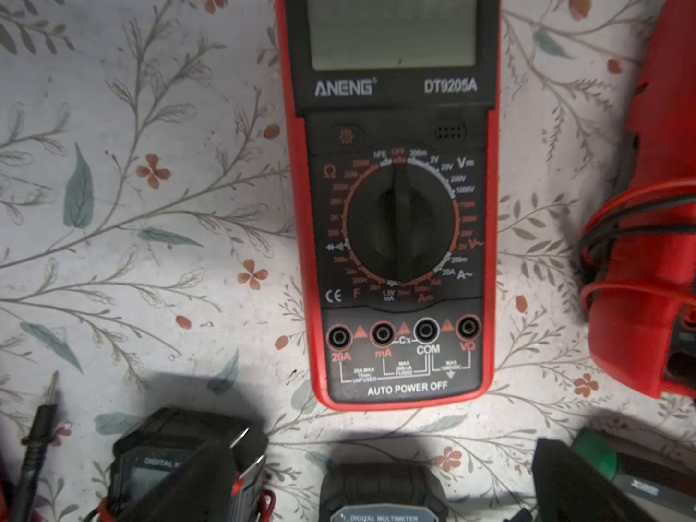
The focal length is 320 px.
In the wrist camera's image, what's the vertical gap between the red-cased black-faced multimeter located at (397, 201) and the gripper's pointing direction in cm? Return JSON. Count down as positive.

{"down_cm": -5.4}

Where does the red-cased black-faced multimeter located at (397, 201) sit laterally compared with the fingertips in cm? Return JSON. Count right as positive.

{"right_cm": 0.8}

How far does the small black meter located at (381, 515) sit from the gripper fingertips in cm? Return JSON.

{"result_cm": 8.5}

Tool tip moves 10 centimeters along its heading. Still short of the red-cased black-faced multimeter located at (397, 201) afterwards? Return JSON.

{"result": false}

